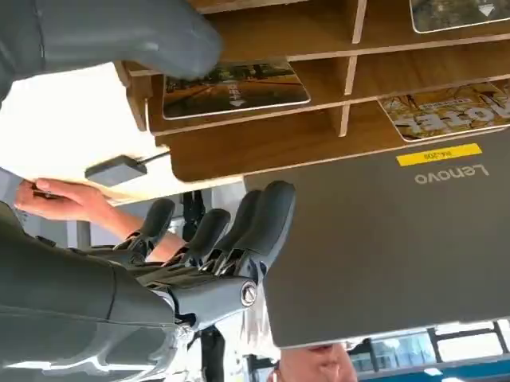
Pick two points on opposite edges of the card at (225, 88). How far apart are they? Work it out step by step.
True span ≈ 5.4 cm
Endpoints: (163, 96), (299, 79)
Span in pixels = √((299 - 163)² + (96 - 79)²) = 137 px
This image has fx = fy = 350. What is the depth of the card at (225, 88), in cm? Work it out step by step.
Distance from the camera = focal length · true span / span in pixels = 350 · 5.4 / 137 = 13.8 cm
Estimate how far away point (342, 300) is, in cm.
25.5
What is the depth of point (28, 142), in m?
0.381
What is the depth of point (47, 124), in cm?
35.3
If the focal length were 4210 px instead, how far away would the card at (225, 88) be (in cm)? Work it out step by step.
Distance from the camera = focal length · true span / span in pixels = 4210 · 5.4 / 137 = 165.9 cm
